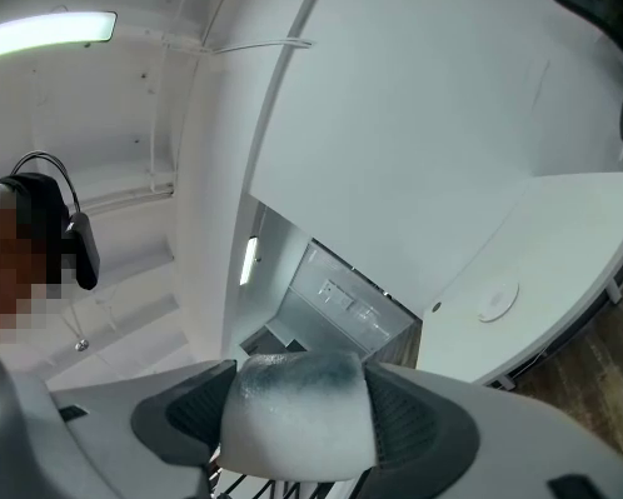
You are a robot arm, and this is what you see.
**Question:** How much distance separates the camera from pixel 280,168? Measure in metres.
**Answer:** 1.2 m

**Question:** Depth of pixel 447,358 from the viewer? Measure in metres.
**Answer:** 0.5 m

**Question:** What's the length of the vector from pixel 338,324 to pixel 280,168? Measure in metres.
**Answer:** 3.8 m

**Question:** How far is pixel 263,344 from where the picture was taken? Measure in metres.
**Answer:** 4.7 m

